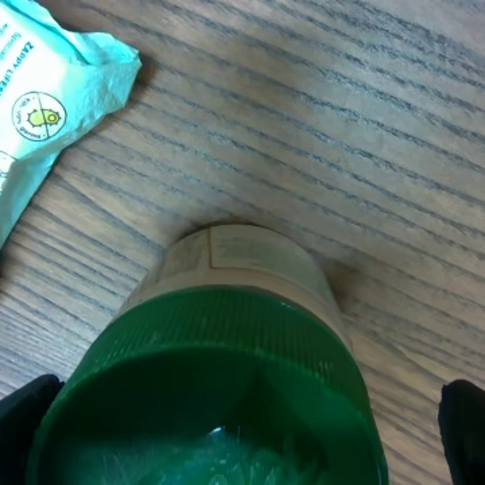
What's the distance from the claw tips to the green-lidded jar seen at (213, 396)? I'd put it at 3.1 centimetres.
